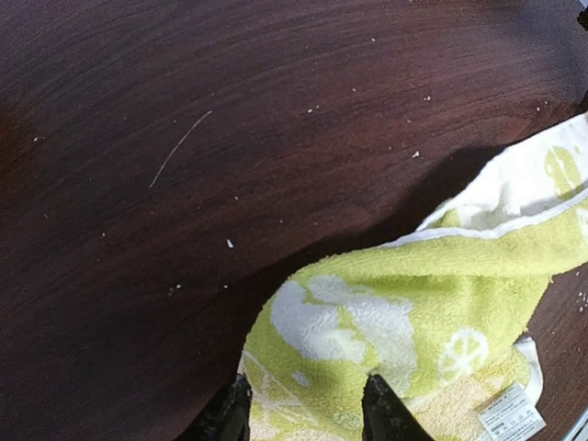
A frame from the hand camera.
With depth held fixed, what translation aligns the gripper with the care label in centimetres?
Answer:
right: 11.7 and down: 6.2
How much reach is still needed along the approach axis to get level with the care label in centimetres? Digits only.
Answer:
0.8
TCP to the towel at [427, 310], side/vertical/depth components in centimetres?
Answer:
right: 5.2, up: 0.6 and forward: 3.3
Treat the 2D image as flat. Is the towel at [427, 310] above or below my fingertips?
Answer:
above
